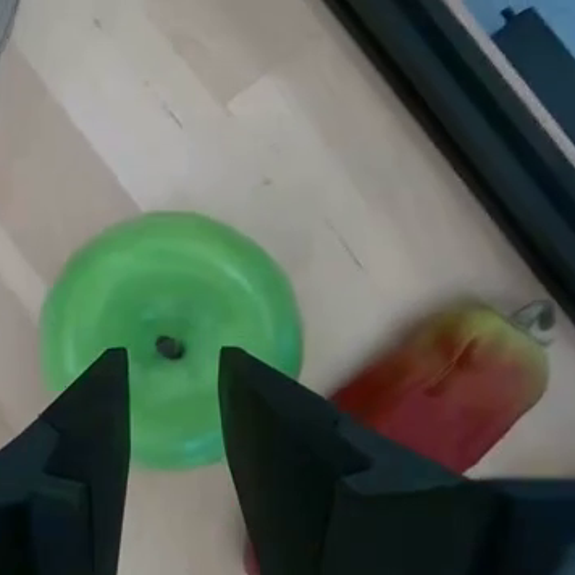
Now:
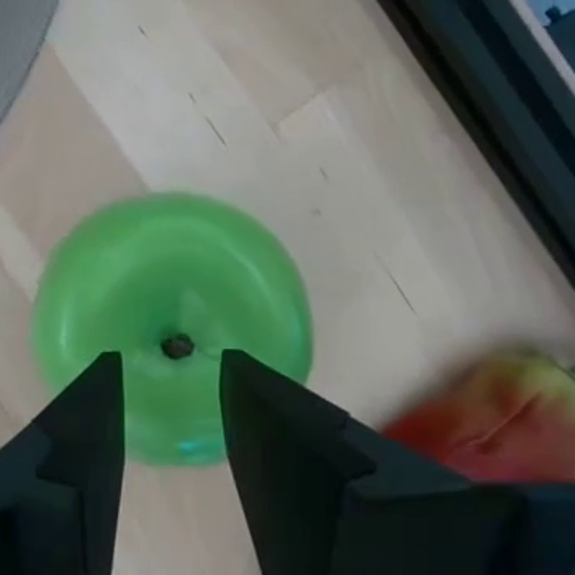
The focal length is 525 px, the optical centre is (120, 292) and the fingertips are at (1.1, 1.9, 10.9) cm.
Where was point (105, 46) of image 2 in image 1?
[67, 42]
